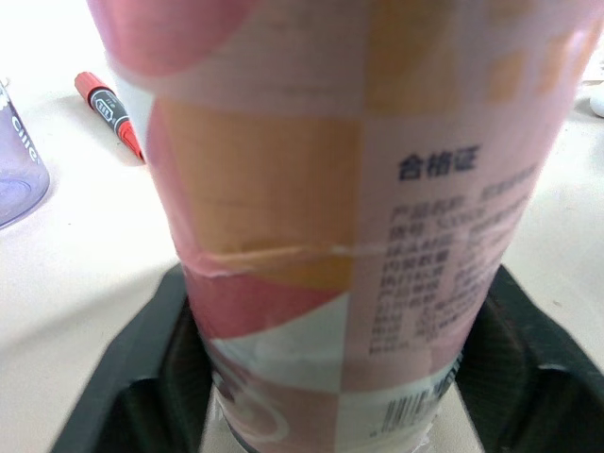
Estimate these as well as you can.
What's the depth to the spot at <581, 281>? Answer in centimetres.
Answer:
13.1
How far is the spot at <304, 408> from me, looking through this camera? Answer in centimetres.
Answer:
6.0
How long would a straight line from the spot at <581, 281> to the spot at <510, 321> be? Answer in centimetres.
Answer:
9.5
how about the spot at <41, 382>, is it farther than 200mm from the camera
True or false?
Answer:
False.
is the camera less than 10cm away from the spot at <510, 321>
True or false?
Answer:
True.
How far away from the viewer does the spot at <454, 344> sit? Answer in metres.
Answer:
0.062
